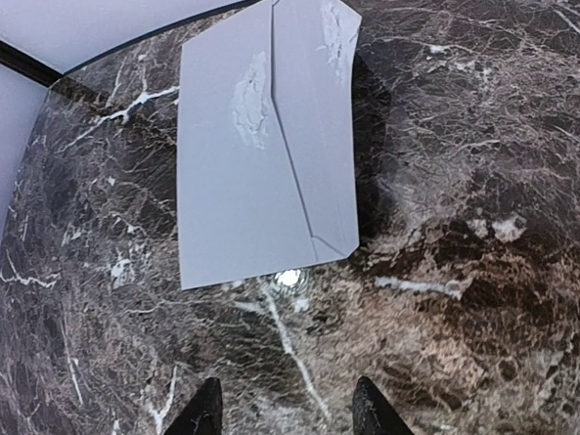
Q: Is the point at (461, 190) at less than 20 centimeters from the camera? (Y/N)
A: Y
Q: I'm trying to figure out how much farther back the point at (182, 73) is than the point at (537, 172). Any idea? Report lengths in centimetres.
A: Approximately 13 centimeters.
Q: Which one is more distant from the lens: the point at (284, 27) or the point at (455, 53)?
A: The point at (284, 27) is further.
Q: Given 20 centimeters, is the point at (342, 185) nearer the camera than that? (Y/N)
A: Y
